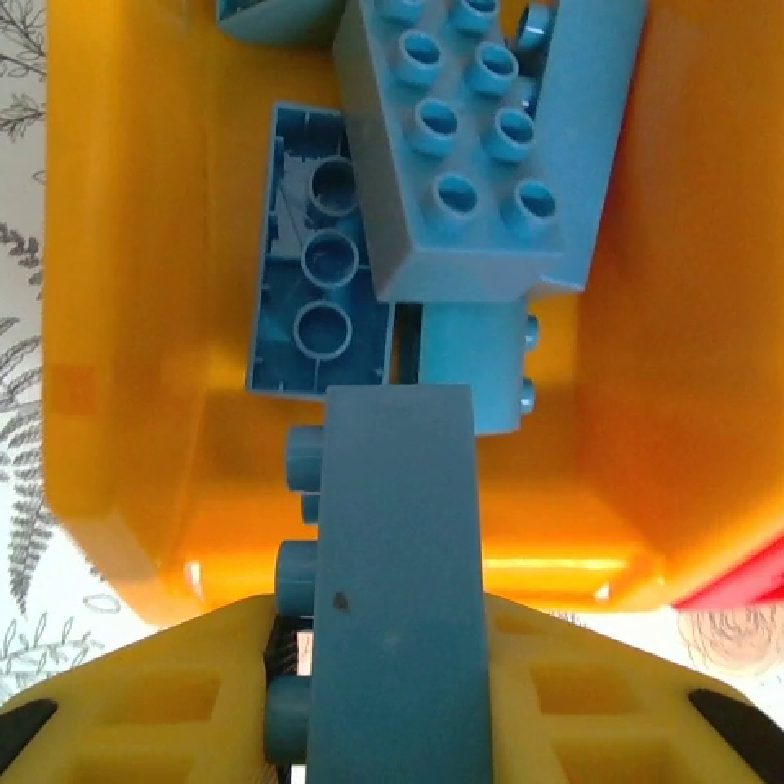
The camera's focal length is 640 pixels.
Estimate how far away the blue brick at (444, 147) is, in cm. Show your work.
True size ≈ 3.6 cm
Opposite edges: (354, 164), (534, 131)
Size in the image = sqrt((534 - 354)^2 + (164 - 131)^2) = 183 px
Depth = focal length * true size / size in the image = 640 * 3.6 / 183 = 12.6 cm
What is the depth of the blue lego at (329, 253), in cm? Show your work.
True size ≈ 6.0 cm
Opposite edges: (315, 397), (343, 124)
Size in the image = sqrt((343 - 315)^2 + (397 - 124)^2) = 274 px
Depth = focal length * true size / size in the image = 640 * 6.0 / 274 = 14.0 cm
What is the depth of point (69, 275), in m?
0.086
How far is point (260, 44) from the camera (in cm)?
15.6
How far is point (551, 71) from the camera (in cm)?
13.4
